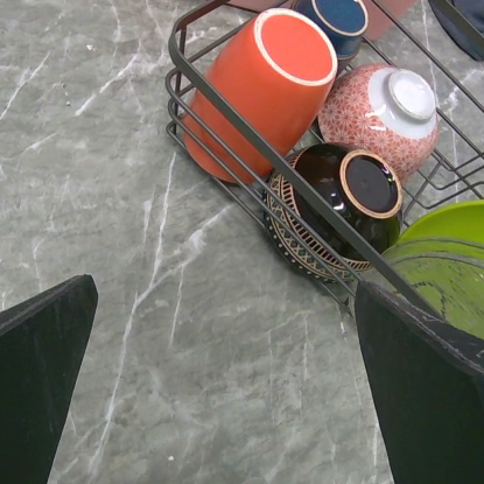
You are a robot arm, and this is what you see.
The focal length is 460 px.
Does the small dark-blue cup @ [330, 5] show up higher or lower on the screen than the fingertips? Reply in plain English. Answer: The small dark-blue cup @ [330, 5] is higher in the photo.
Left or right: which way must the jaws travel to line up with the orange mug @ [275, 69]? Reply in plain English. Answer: Right for the orange mug @ [275, 69].
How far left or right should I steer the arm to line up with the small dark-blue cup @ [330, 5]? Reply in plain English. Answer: Just about 6.8 centimeters right.
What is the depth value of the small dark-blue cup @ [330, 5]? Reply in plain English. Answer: The small dark-blue cup @ [330, 5] sits about 33.9 centimeters away.
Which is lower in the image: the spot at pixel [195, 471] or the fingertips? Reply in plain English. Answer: The spot at pixel [195, 471] is lower in the image.
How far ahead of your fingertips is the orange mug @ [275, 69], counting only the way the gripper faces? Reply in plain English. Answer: Approximately 15.7 centimeters.
